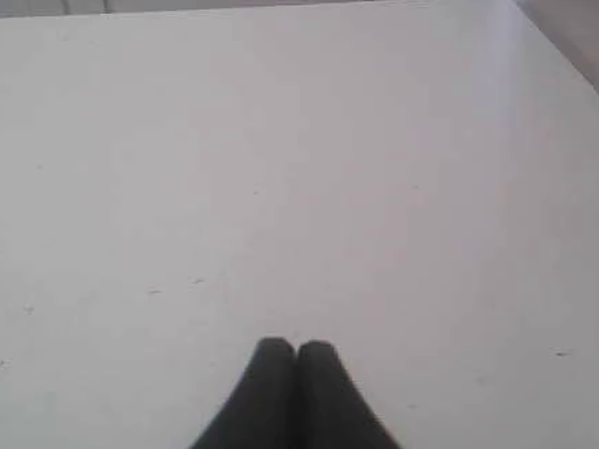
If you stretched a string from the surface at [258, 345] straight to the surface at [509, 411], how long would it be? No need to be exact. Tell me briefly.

The distance is about 0.12 m.

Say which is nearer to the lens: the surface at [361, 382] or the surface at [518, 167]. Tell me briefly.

The surface at [361, 382], I think.

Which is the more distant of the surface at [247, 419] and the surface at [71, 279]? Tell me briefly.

Looks like the surface at [71, 279].

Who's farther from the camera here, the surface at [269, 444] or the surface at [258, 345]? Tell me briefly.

The surface at [258, 345], by depth.

